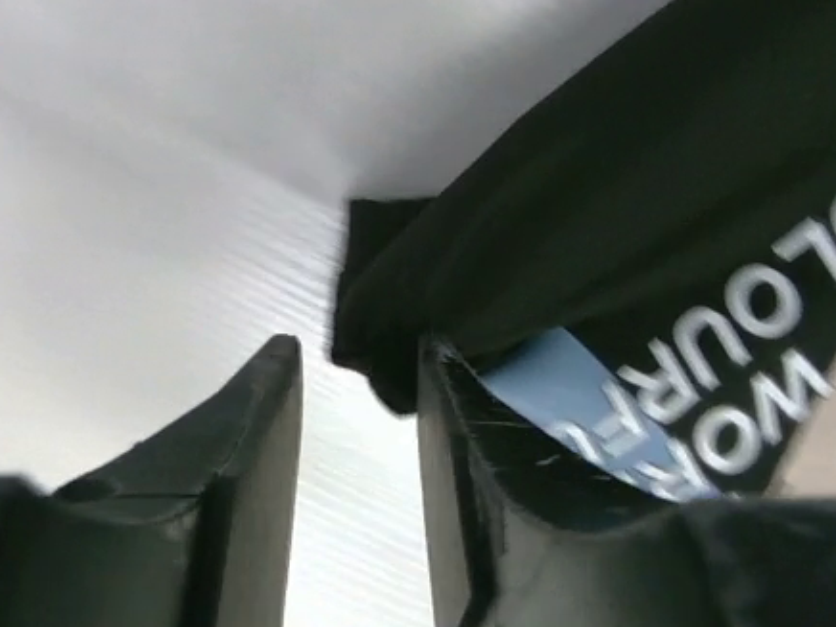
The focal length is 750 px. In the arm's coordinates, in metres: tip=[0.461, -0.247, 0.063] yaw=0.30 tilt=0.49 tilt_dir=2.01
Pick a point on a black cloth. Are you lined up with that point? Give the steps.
Black cloth: pixel (766, 98)
Where the gripper would land: (357, 343)
Error right in the image ≈ 0.076 m
Error up in the image ≈ 0.049 m
Image right, in the arm's axes = (cos(yaw), sin(yaw)) = (cos(0.30), sin(0.30)) = (0.955, 0.296)
Image up, in the arm's axes = (-sin(yaw), cos(yaw)) = (-0.296, 0.955)
Move = error right × image right + error up × image up = 0.076 × (0.955, 0.296) + 0.049 × (-0.296, 0.955) = (0.058, 0.069) m
Target = tip + move = (0.461, -0.247) + (0.058, 0.069) = (0.519, -0.178) m
Distance to move = √(0.058² + 0.069²) = 0.090 m
Lined up (within 0.02 m)? 0.090 ≥ 0.02, so no
